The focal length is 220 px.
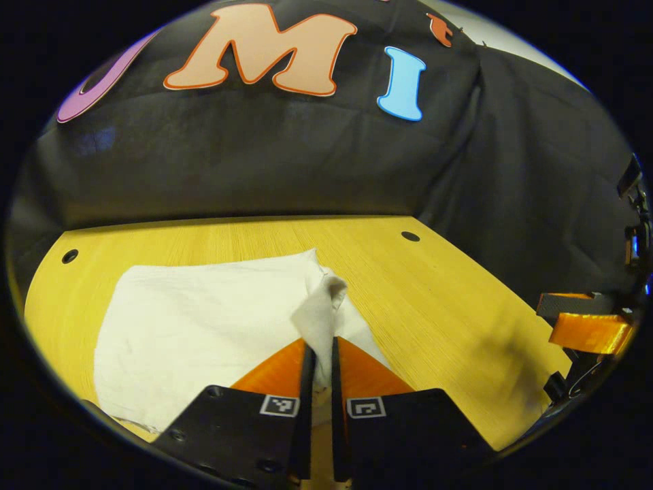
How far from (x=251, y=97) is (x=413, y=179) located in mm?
470

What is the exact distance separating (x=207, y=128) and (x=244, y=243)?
0.263 m

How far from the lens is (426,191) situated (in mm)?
592

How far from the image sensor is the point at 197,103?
0.261 metres

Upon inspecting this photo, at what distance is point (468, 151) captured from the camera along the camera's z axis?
0.574 meters

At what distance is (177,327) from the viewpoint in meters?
0.173

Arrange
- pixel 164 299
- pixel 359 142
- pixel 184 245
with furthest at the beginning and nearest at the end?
1. pixel 359 142
2. pixel 184 245
3. pixel 164 299

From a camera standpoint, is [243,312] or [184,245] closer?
[243,312]

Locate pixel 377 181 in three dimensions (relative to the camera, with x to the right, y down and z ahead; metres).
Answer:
(0.130, -0.184, 0.520)

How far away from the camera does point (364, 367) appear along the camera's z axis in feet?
0.324

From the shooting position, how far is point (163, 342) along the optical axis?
0.152 metres

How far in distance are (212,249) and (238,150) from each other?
222 millimetres

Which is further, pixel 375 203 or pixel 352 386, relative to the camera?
pixel 375 203

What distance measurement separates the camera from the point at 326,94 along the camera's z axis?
0.355 metres

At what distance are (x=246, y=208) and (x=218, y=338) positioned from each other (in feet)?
1.123

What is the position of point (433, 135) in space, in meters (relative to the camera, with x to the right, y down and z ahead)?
(0.305, -0.359, 0.494)

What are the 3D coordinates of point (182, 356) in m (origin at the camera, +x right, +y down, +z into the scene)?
(-0.137, 0.119, 0.147)

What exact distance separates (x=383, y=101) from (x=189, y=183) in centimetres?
47.5

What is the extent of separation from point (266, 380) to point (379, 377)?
0.056 m

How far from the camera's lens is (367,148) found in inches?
18.16

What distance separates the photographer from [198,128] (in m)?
0.296

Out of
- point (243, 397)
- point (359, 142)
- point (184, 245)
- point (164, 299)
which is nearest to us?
point (243, 397)

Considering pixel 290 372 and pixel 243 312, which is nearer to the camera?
pixel 290 372
